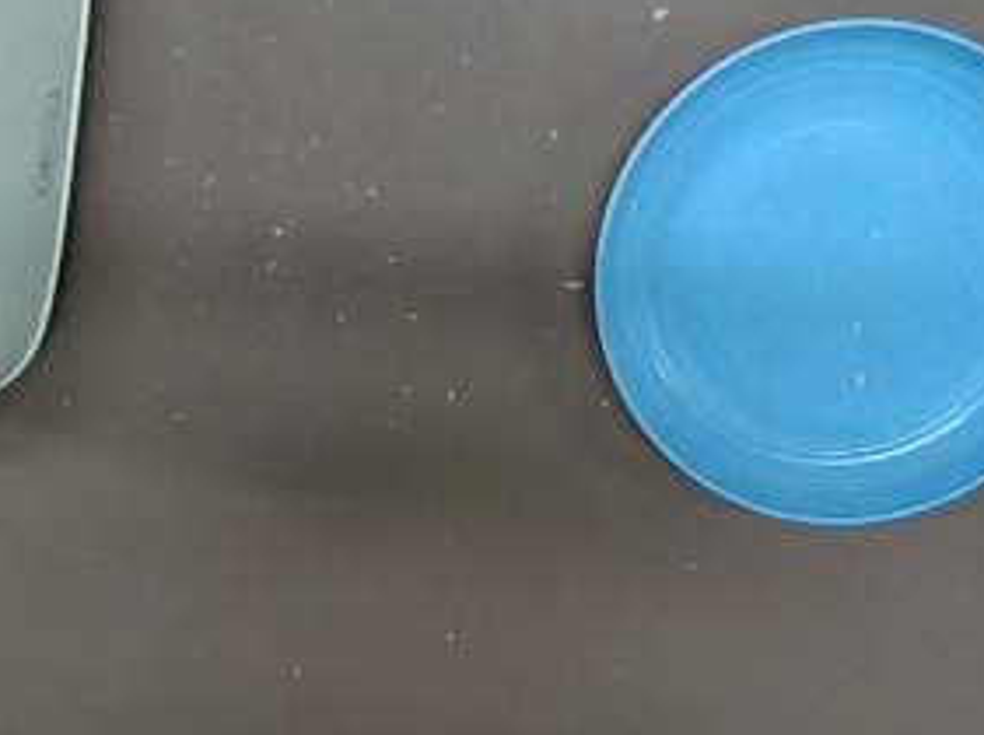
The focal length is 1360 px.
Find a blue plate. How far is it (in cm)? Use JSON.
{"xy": [856, 260], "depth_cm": 53.7}
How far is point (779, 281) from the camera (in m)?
0.539
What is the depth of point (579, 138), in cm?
53.2
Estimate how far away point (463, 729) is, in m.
0.592
